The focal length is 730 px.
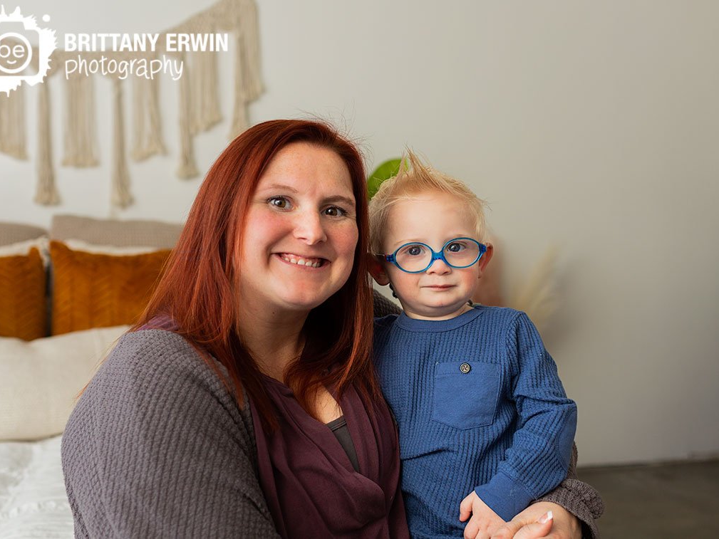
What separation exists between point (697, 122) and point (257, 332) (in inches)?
135

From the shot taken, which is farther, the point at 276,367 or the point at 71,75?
the point at 71,75

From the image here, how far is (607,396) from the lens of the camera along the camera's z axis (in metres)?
3.94

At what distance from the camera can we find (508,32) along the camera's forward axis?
360 centimetres

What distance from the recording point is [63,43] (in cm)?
301

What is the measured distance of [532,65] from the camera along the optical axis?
3.65 m

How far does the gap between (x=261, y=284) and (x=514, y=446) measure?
0.50m

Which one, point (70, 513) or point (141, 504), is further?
point (70, 513)

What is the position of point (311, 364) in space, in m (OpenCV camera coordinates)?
(-0.08, 0.17, 1.30)

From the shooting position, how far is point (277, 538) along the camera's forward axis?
0.96m

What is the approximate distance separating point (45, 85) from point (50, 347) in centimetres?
127

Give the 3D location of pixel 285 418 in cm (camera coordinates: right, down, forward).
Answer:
(-12, 23, 114)

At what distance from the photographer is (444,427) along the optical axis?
4.18 ft

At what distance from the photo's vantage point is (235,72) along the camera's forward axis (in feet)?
10.6

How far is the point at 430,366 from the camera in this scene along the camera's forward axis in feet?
4.37

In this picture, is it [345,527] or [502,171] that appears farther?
[502,171]

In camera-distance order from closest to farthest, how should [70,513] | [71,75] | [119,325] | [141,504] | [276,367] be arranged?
[141,504] < [276,367] < [70,513] < [119,325] < [71,75]

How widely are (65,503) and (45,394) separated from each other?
22.3 inches

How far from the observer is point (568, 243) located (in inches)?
150

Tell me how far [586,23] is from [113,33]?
2.28 metres

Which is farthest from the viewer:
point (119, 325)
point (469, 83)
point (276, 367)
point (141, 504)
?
point (469, 83)

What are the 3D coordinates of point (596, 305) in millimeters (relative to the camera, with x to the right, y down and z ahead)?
(1244, 191, 3871)

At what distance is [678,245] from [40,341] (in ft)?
10.5
